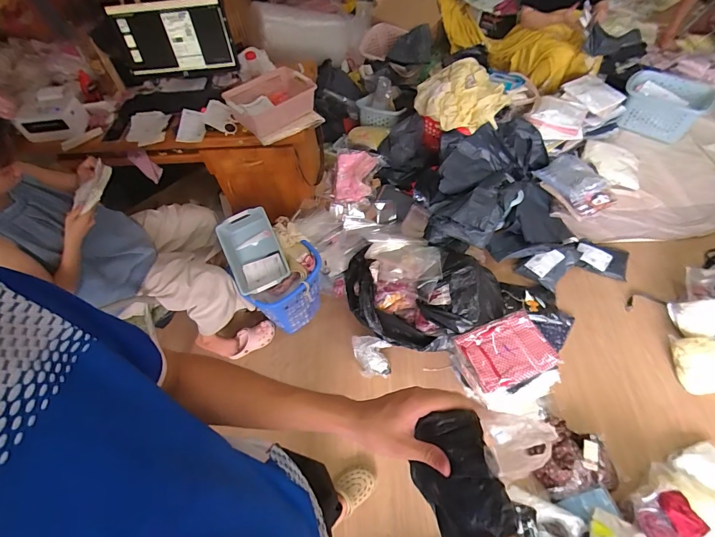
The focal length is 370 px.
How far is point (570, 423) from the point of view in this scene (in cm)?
132.1

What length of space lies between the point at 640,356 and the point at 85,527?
183.8cm

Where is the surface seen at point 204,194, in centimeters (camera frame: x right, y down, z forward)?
(-75.2, -36.5, 180.0)

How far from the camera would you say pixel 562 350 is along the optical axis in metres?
1.513

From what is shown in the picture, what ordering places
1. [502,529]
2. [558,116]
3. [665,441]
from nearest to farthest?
[502,529] → [665,441] → [558,116]

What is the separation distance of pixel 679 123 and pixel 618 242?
893 mm

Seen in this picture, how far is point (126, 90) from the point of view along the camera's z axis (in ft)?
5.187

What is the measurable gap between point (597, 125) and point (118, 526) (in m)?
2.474

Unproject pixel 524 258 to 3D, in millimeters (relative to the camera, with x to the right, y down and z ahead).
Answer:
(788, -49, 1734)

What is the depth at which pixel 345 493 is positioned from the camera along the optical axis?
1.259 metres

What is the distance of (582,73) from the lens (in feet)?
6.923

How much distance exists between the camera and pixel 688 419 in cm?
137.9

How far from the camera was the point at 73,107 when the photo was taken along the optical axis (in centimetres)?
141.4

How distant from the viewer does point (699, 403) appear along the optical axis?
140.1 cm

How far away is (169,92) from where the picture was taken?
61.57 inches

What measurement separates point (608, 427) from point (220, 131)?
1.819m

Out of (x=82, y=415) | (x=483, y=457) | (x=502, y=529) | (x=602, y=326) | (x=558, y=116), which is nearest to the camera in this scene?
(x=82, y=415)

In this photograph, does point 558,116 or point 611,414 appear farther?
point 558,116

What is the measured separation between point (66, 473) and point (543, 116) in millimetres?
2279

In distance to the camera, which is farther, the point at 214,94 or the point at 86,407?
the point at 214,94

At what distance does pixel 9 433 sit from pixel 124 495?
0.079m

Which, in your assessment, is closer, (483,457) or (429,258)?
(483,457)

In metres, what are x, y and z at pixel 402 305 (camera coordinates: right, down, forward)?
(0.192, 0.156, 1.553)
